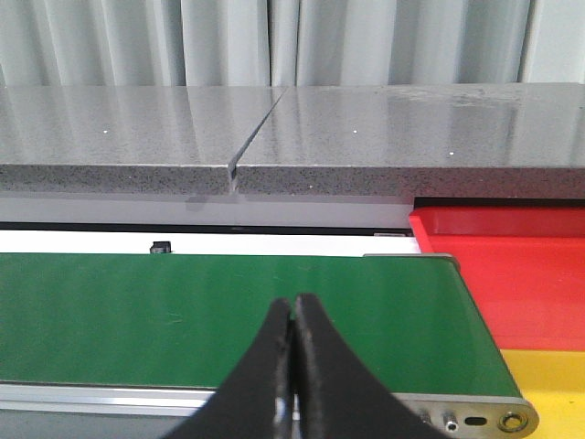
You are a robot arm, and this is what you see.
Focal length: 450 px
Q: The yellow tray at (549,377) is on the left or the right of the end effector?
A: right
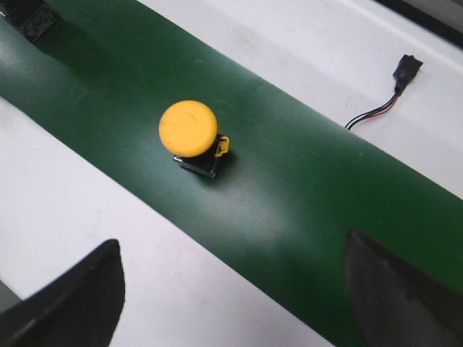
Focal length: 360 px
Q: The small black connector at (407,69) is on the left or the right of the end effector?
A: right
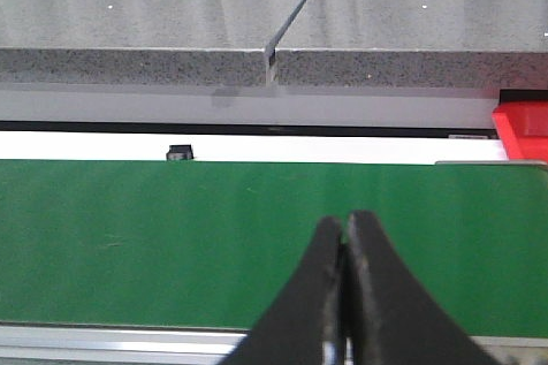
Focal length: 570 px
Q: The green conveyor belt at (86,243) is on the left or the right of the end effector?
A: left
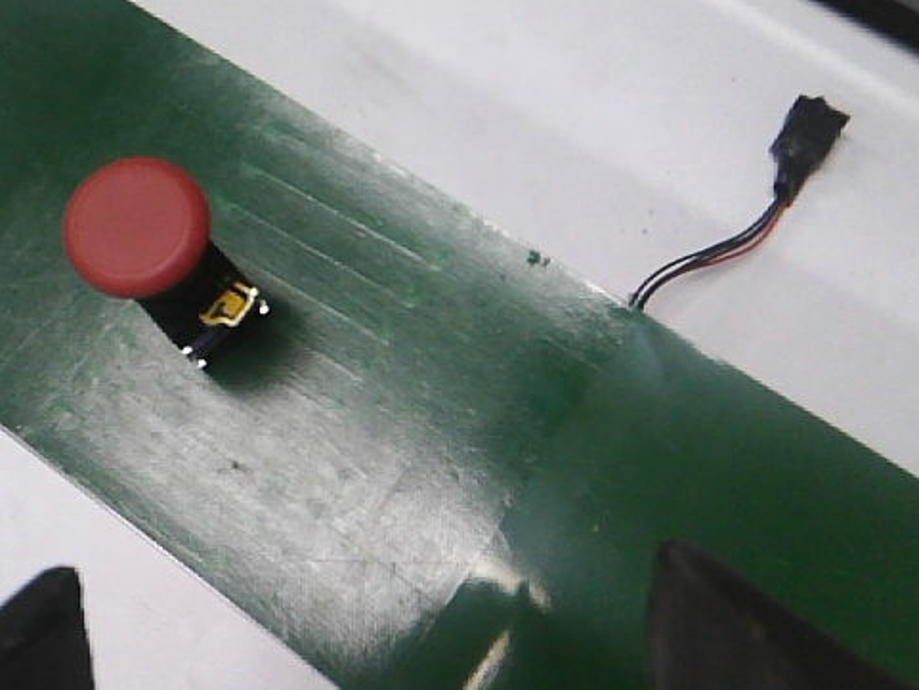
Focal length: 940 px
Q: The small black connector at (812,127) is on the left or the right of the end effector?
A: right
